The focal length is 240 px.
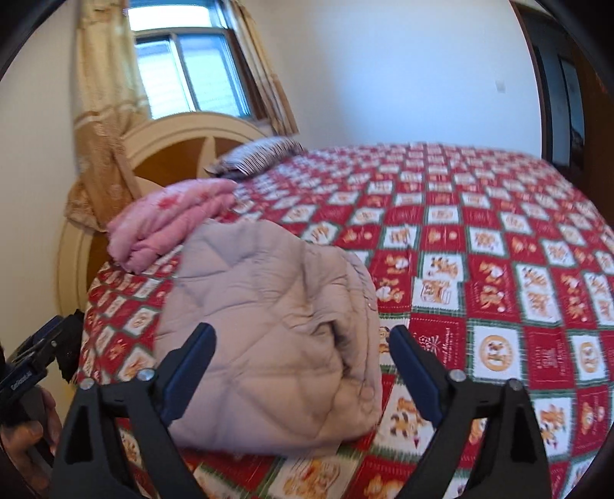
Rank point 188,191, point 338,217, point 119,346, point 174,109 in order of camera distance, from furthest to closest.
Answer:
point 174,109, point 188,191, point 338,217, point 119,346

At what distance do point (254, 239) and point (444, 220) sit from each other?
411 mm

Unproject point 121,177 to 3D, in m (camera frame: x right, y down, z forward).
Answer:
(-0.863, -0.409, 0.849)

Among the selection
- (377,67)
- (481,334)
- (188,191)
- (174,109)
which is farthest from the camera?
(377,67)

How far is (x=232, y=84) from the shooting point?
152.9 centimetres

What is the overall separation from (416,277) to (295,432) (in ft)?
0.979

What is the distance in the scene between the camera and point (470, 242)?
36.8cm

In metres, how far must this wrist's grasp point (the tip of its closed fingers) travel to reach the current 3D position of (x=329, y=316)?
0.071

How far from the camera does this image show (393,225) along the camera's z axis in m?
0.494

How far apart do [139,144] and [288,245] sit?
1.165 metres

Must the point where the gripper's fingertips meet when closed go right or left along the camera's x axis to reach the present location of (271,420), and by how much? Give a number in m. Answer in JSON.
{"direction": "left", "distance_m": 0.023}

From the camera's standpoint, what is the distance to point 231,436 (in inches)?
5.99

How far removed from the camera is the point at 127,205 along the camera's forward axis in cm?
91.3

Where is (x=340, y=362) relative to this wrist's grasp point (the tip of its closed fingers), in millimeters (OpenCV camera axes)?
(32, 45, 47)

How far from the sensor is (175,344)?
0.229 metres

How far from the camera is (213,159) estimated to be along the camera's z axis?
133.3 cm

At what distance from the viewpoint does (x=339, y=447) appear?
179 mm

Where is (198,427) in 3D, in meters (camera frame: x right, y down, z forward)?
(-0.091, 0.149, 0.159)

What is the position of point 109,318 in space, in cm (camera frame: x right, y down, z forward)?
(-50.8, 15.0, 46.3)

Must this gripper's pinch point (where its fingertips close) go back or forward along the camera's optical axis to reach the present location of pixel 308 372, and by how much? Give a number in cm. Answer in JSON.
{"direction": "forward", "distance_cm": 4.2}

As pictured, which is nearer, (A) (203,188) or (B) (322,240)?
(B) (322,240)

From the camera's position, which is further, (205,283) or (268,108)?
(268,108)

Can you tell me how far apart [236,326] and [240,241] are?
138 mm

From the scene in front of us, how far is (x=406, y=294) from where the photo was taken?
1.079 ft

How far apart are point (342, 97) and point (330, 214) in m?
1.833

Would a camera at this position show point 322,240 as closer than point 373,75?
Yes

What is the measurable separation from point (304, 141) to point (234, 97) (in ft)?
2.646
